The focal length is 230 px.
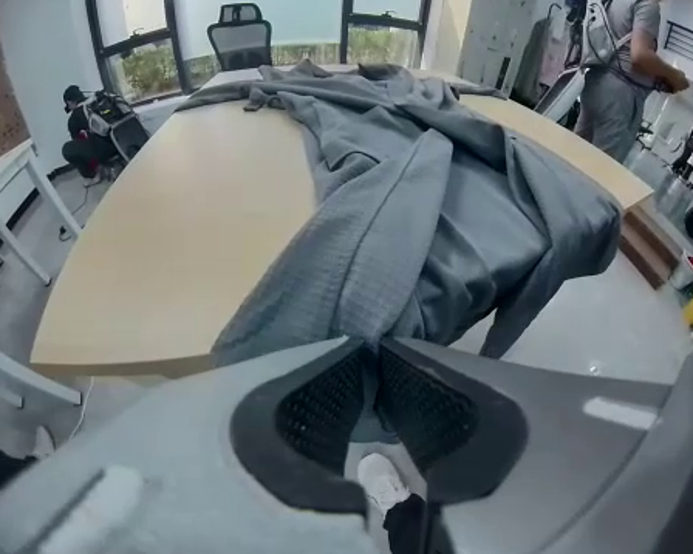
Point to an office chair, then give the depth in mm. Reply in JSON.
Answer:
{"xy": [240, 34], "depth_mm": 1080}

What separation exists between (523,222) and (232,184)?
0.28 meters

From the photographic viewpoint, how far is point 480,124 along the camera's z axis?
0.21m

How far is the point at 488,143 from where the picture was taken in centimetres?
21.6

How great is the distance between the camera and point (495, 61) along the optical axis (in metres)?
1.36

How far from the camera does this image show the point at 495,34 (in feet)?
3.74

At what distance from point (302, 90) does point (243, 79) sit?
1.318 feet

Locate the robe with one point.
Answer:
[441,206]

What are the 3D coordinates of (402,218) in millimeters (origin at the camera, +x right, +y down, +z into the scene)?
(37, -37, 146)

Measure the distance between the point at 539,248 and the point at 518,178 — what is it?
0.09 metres

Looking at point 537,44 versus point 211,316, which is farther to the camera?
point 537,44

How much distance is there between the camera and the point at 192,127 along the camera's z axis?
0.30 meters

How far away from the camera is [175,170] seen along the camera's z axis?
224 millimetres

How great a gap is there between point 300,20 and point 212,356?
275.6cm

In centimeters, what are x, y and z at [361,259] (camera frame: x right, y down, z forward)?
(0.8, -1.0, 13.0)

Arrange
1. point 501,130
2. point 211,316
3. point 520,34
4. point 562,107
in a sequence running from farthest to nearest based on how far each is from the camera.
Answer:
point 520,34, point 562,107, point 501,130, point 211,316

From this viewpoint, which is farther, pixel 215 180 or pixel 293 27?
pixel 293 27

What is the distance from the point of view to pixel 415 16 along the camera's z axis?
56.05 inches

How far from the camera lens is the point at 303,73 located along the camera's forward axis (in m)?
0.47
